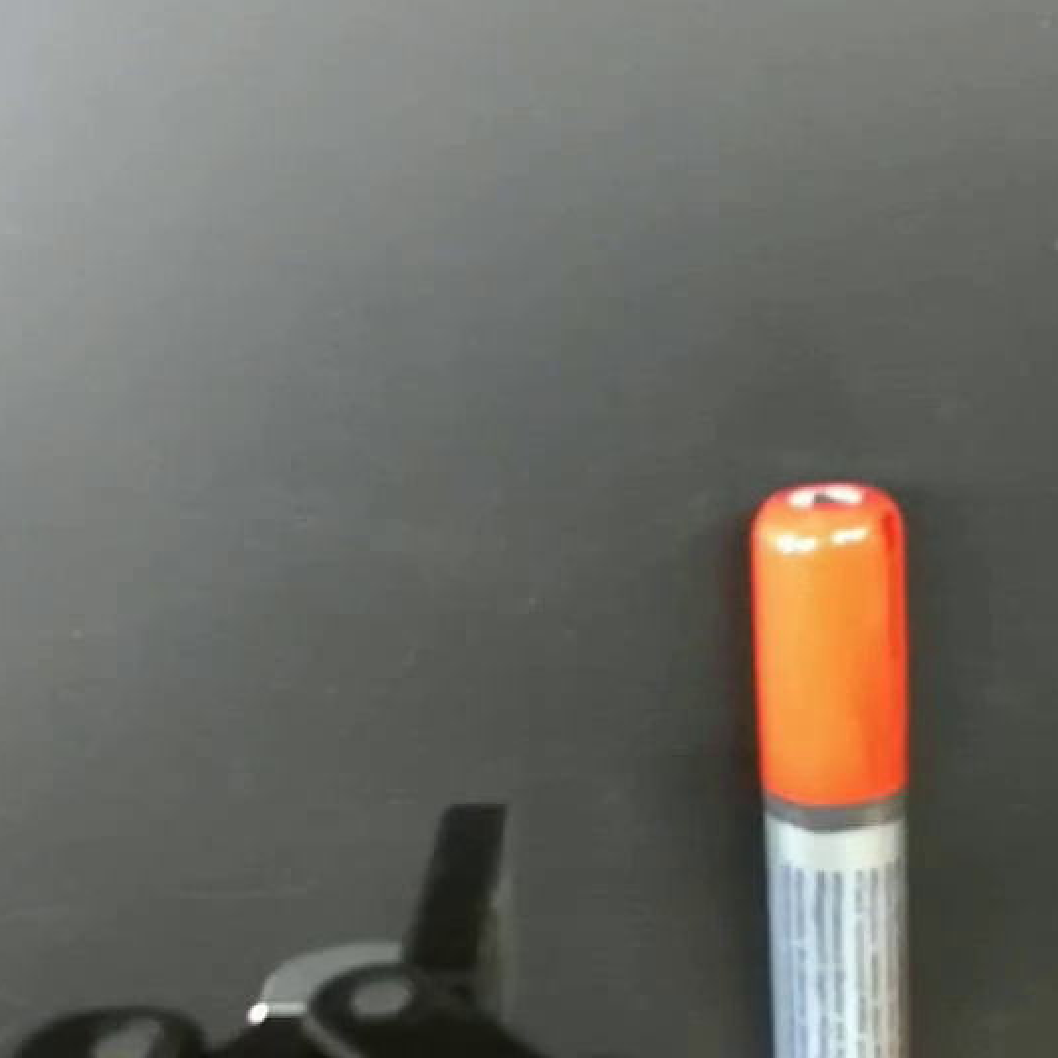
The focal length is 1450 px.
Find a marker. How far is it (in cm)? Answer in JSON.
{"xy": [831, 531], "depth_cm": 17.2}
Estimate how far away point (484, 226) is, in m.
0.168
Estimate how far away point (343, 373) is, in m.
0.173
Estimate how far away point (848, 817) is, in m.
0.187
